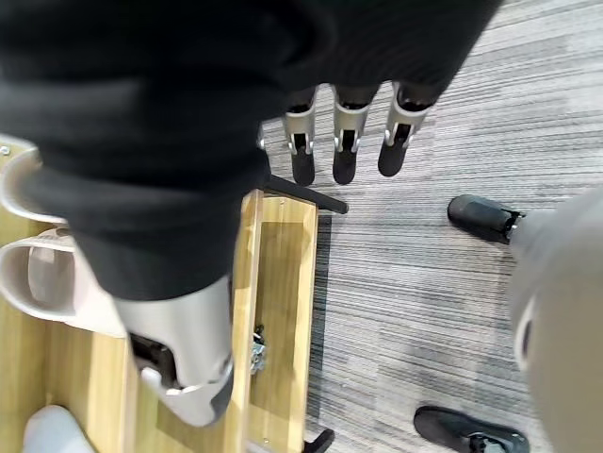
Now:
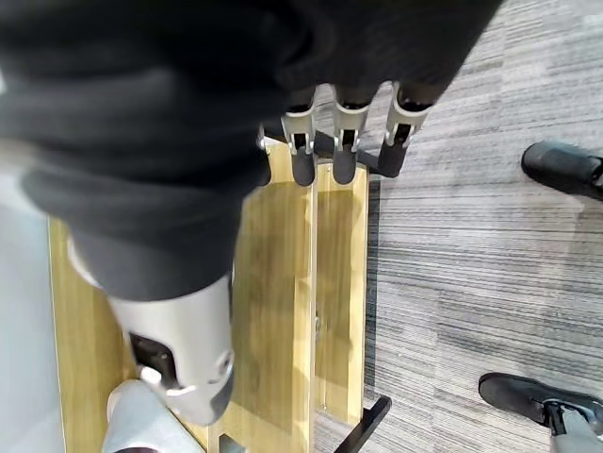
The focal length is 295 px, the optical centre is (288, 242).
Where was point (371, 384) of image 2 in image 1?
[316, 416]
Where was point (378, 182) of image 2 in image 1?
[329, 217]
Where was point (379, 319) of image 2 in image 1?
[326, 349]
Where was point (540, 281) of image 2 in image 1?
[465, 317]
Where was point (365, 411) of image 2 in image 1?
[306, 444]
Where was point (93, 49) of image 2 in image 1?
on the gripper
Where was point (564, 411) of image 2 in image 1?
[487, 444]
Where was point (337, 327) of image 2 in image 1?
[283, 356]
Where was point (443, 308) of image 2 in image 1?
[383, 339]
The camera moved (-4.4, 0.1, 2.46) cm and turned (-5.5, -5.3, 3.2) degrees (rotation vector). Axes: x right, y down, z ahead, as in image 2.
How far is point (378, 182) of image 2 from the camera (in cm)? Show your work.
In image 1: (329, 217)
Lens distortion: small
With the camera's turn undone = (329, 217) rotated by (5.5, 5.3, -3.2) degrees = (356, 184)
Parallax in x = 356 - 378 = -22 px
Pixels from centre = 356 - 288 = 68 px
Depth = (focal length · move right - pixels from centre · move ahead) / parallax = (295 · (-4.4) - 68 · 2.46) / (-22) = (-1298 - 167.28) / (-22) = -1465.28 / (-22) = 66.6 cm
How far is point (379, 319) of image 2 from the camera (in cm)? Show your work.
In image 1: (326, 349)
Lens distortion: small
With the camera's turn undone = (326, 349) rotated by (5.5, 5.3, -3.2) degrees = (358, 316)
Parallax in x = 358 - 379 = -21 px
Pixels from centre = 358 - 288 = 70 px
Depth = (focal length · move right - pixels from centre · move ahead) / parallax = (295 · (-4.4) - 70 · 2.46) / (-21) = (-1298 - 172.2) / (-21) = -1470.2 / (-21) = 70.0 cm
